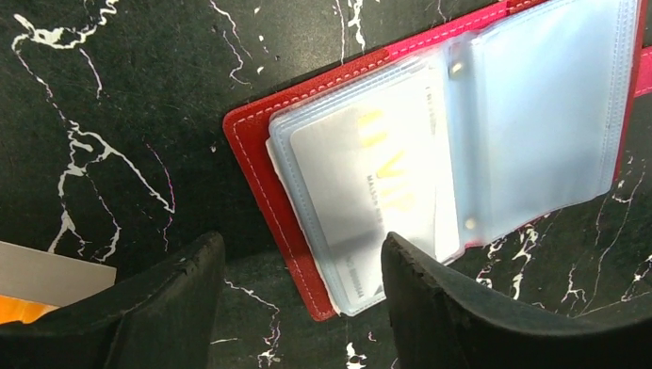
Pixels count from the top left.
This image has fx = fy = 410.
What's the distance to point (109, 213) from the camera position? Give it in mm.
I'd estimate 129 mm.

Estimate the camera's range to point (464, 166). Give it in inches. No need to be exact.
Maybe 6 in.

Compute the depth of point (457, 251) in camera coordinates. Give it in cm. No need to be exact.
Maybe 18 cm.

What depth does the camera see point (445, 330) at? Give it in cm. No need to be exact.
The camera is 8 cm from point (445, 330).

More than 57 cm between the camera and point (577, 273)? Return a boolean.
false

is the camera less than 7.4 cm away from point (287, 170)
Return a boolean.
false

